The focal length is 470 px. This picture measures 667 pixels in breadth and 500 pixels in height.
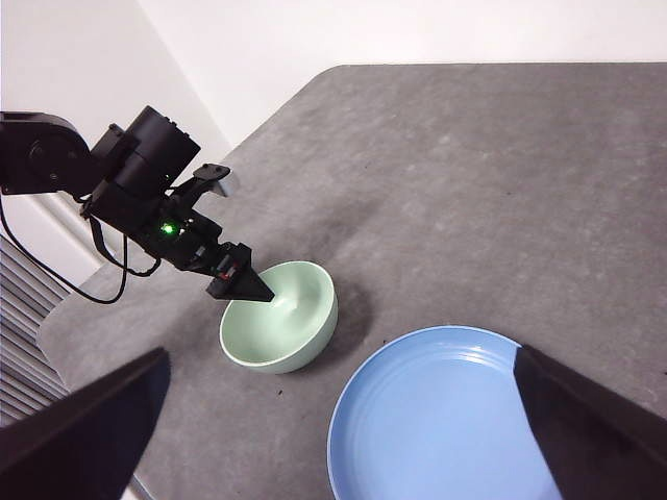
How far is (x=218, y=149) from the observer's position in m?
1.61

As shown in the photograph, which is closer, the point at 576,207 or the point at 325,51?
the point at 576,207

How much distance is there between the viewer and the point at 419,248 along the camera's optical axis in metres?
0.56

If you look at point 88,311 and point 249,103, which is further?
point 249,103

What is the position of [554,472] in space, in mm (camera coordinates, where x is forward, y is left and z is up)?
(105, -47, -50)

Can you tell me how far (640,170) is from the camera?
1.688 ft

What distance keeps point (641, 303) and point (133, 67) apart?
1380mm

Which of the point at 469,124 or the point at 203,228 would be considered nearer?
the point at 203,228

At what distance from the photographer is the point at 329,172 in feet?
2.44

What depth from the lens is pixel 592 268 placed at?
0.45m

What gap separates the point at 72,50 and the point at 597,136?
1262 millimetres

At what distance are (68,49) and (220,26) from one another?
41.0 cm

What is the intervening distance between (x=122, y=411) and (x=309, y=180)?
0.67 meters

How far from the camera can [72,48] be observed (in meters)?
1.22

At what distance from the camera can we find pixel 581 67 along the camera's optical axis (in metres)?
0.69

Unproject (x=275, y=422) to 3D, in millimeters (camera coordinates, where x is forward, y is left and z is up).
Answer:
(468, 66, -173)

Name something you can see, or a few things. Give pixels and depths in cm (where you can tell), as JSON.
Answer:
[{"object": "bowl", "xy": [280, 319], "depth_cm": 55.7}, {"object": "black cable", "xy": [64, 281]}, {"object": "plate", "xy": [448, 417], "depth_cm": 40.5}]

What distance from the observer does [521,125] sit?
2.112 feet
